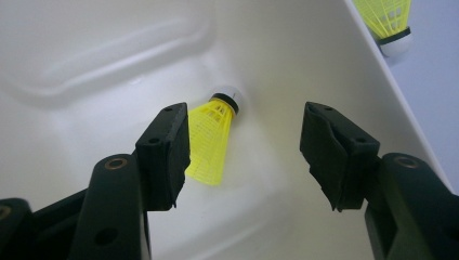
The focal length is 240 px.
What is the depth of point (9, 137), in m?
0.194
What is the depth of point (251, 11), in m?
0.142
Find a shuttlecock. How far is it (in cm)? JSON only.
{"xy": [211, 117], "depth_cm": 18.1}
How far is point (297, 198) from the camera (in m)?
0.209
